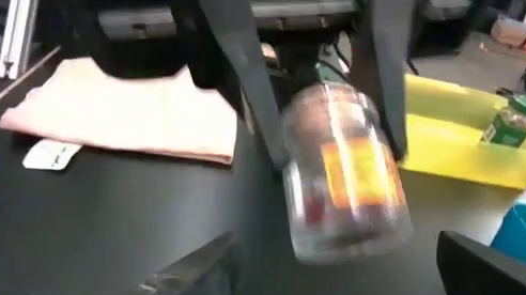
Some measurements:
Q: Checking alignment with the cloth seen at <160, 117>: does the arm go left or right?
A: left
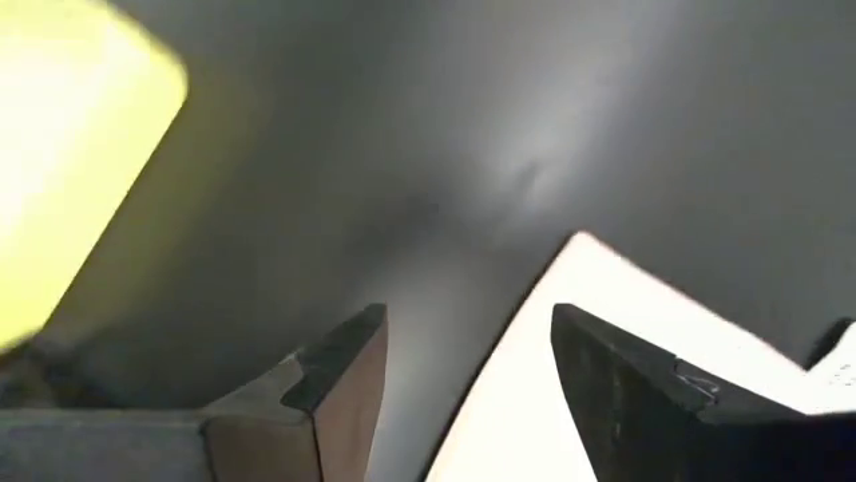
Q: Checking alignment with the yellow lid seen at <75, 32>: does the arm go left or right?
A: left
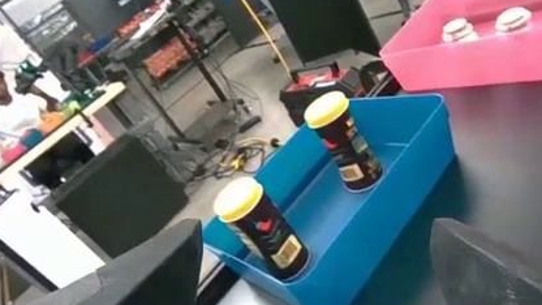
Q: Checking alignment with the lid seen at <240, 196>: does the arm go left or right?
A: left
